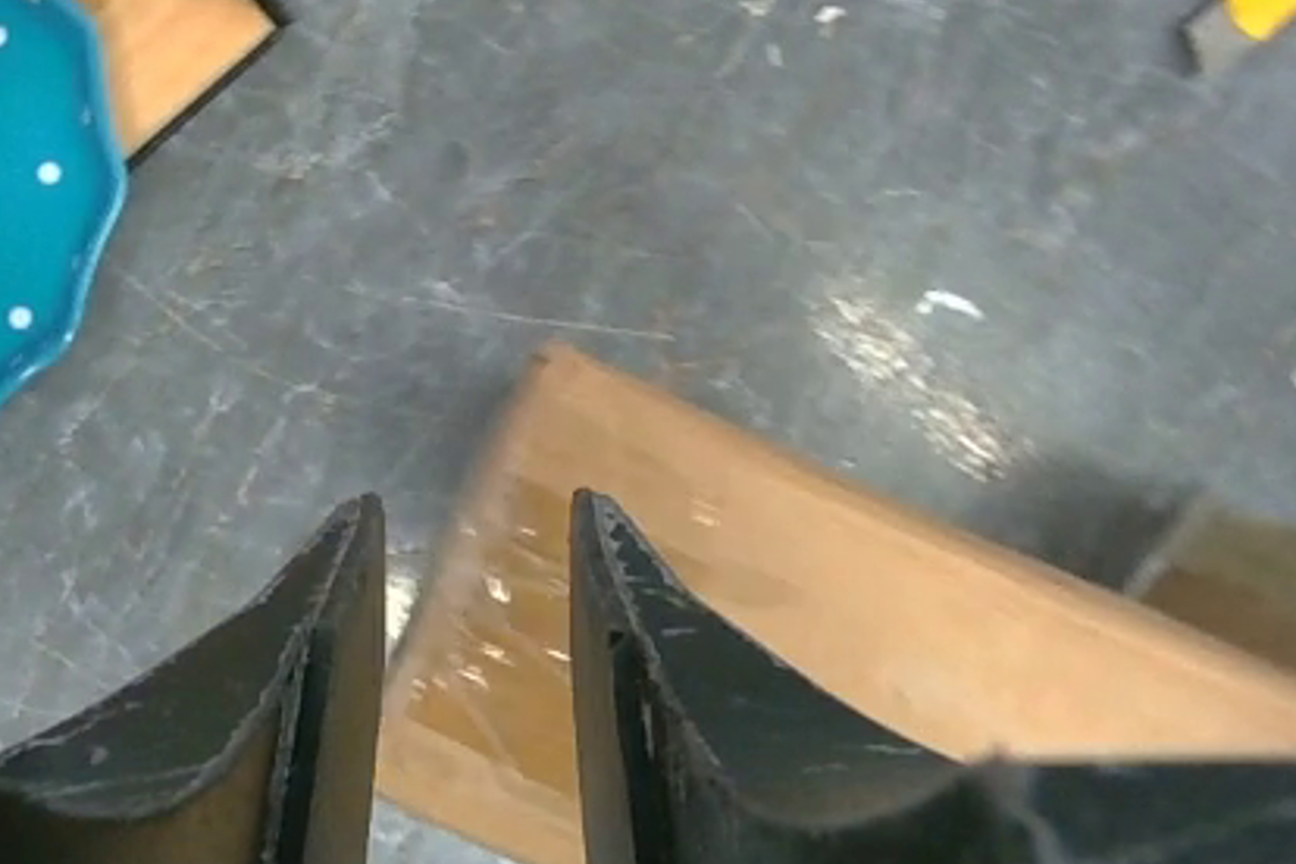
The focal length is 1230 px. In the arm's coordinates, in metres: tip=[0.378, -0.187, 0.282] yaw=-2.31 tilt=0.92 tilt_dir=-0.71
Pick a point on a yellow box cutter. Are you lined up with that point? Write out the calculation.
Yellow box cutter: pixel (1247, 20)
Going straight down, the gripper lands at: (528, 459)
Offset right in the picture ≈ 0.243 m
Offset up in the picture ≈ 0.144 m
Picture right, in the arm's axes = (cos(yaw), sin(yaw)) = (cos(-2.31), sin(-2.31)) = (-0.674, -0.739)
Picture up, in the arm's axes = (-sin(yaw), cos(yaw)) = (0.739, -0.674)
Move = offset right × picture right + offset up × picture up = 0.243 × (-0.674, -0.739) + 0.144 × (0.739, -0.674) = (-0.057, -0.277) m
Goal = tip + move = (0.378, -0.187) + (-0.057, -0.277) = (0.321, -0.464) m
Length of the move = √((-0.057)² + (-0.277)²) = 0.283 m
Lined up (within 0.02 m)? 0.283 ≥ 0.02, so no
